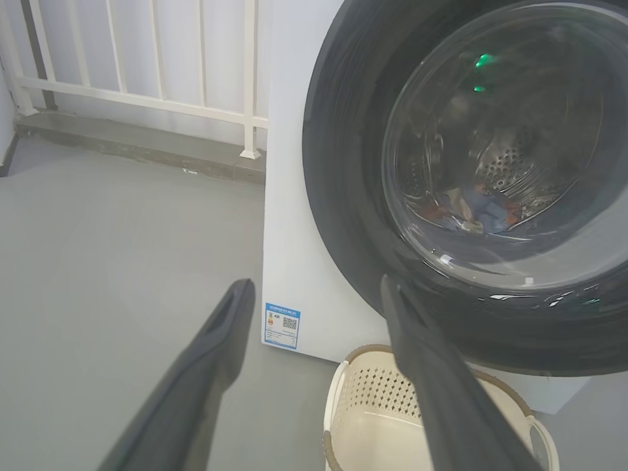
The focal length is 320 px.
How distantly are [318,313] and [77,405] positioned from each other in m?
0.426

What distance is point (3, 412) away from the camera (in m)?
0.499

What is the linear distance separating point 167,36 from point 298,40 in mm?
999

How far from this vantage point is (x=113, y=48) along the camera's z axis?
45.51 inches

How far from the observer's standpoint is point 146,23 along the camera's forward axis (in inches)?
42.32

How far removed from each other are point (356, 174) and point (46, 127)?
154.2cm

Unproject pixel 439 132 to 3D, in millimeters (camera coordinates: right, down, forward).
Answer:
(168, -138, 412)

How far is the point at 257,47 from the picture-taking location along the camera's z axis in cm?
102.3

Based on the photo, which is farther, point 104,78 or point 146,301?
point 104,78

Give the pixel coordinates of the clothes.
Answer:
(483, 210)

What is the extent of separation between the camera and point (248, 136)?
1.195 m

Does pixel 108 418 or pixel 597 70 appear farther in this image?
pixel 108 418

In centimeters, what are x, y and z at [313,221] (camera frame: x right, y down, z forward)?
(0.1, -2.1, 47.0)

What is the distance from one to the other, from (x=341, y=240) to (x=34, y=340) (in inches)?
25.35

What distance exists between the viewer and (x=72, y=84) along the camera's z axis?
1.279 m

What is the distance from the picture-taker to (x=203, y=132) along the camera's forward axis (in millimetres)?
1319

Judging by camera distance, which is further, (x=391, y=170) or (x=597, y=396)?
(x=597, y=396)

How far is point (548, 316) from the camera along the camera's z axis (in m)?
0.416
